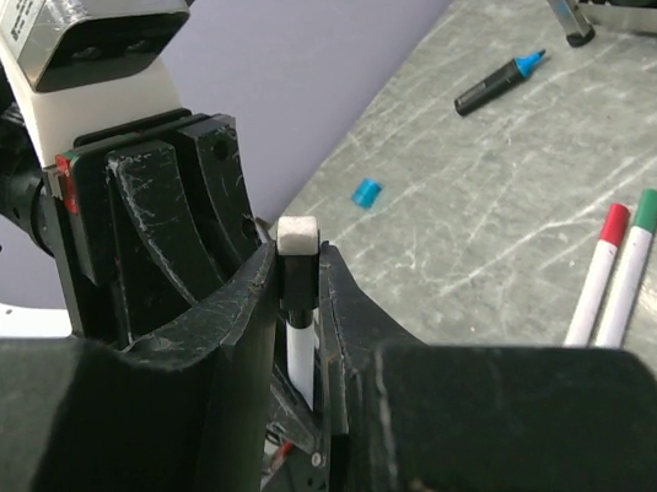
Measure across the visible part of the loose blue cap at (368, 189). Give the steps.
True size: about 3.5 cm
Edge pixels: (358, 205), (375, 180)
Apparent size = sqrt((375 - 358)^2 + (205 - 180)^2) = 30 px
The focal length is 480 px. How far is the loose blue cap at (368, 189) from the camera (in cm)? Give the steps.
Depth = focal length * true size / apparent size = 480 * 3.5 / 30 = 56.0 cm
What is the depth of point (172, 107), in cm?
18.4
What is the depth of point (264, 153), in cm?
68.0
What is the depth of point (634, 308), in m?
0.306
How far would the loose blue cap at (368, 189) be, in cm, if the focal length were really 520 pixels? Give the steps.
Depth = focal length * true size / apparent size = 520 * 3.5 / 30 = 60.7 cm
